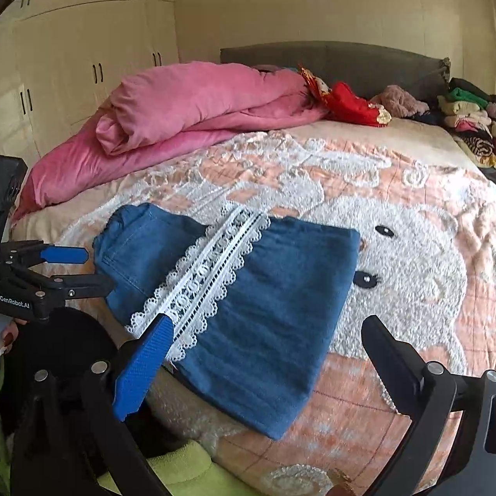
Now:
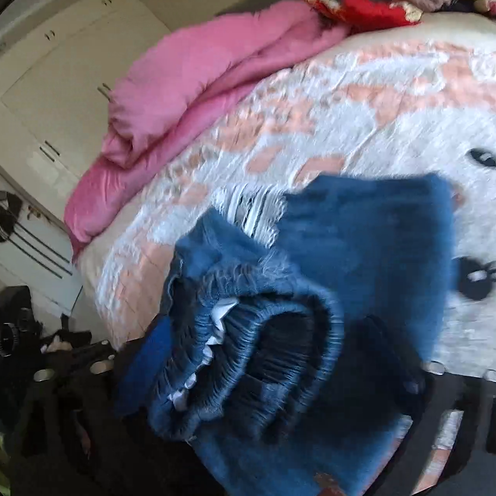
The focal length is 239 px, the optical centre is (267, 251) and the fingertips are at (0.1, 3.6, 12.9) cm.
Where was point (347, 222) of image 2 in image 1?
[302, 240]
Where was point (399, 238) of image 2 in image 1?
[328, 253]
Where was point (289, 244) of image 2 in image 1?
[268, 243]
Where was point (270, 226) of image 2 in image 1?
[259, 231]
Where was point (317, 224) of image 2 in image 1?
[285, 237]
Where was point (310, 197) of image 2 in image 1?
[286, 223]
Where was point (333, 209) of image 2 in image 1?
[296, 232]
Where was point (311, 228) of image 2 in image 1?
[281, 239]
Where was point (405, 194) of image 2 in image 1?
[336, 233]
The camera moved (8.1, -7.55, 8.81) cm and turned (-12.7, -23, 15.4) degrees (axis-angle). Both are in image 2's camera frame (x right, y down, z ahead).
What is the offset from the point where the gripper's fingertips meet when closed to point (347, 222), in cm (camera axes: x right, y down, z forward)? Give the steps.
Same point in image 1: (302, 240)
Lens distortion: small
With the camera's turn undone = (302, 240) rotated by (12.7, 23, -15.4) degrees = (402, 153)
Parallax in y = 153 - 222 = -69 px
Pixels from centre = 153 - 251 = -98 px
Depth = (focal length * move down - pixels from centre * move ahead) / parallax = (239 * (-7.55) - (-98) * 8.81) / (-69) = (-1804.45 - (-863.38)) / (-69) = -941.07 / (-69) = 13.6 cm
Right of the camera: about 4.8 cm
Down from the camera: about -1.8 cm
From the fingertips = (right, down, depth) - fingertips = (4.8, -1.8, 13.6) - (0.1, 3.6, 12.9) = (4.7, -5.4, 0.7) cm
Between the fingers? no
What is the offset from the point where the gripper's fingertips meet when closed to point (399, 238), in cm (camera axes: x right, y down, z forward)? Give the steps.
Same point in image 1: (328, 253)
Lens distortion: large, but it mostly cancels out here
With the camera's turn undone = (328, 253) rotated by (12.7, 23, -15.4) degrees = (442, 157)
Parallax in y = 157 - 238 = -81 px
Pixels from centre = 157 - 251 = -94 px
Depth = (focal length * move down - pixels from centre * move ahead) / parallax = (239 * (-7.55) - (-94) * 8.81) / (-81) = (-1804.45 - (-828.14)) / (-81) = -976.31 / (-81) = 12.1 cm
Right of the camera: about 7.5 cm
Down from the camera: about -0.7 cm
From the fingertips = (right, down, depth) - fingertips = (7.5, -0.7, 12.1) - (0.1, 3.6, 12.9) = (7.4, -4.3, -0.8) cm
Between the fingers? no
